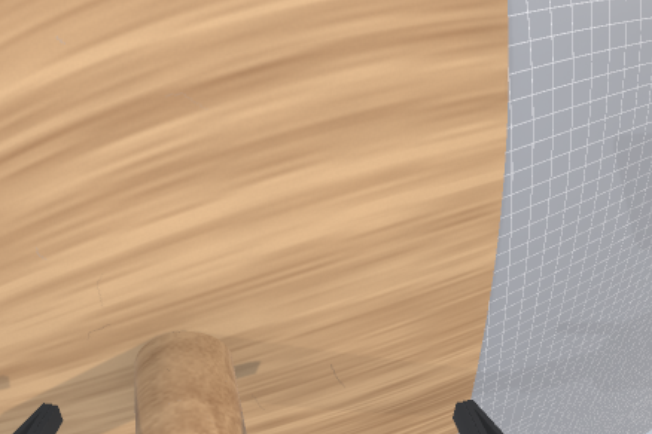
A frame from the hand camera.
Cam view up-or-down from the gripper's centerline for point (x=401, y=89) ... up
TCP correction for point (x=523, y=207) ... 8.8 cm to the right, 4.6 cm up
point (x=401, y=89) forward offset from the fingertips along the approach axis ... 2.0 cm
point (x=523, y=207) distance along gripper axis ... 4.3 cm
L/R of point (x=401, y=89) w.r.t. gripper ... right
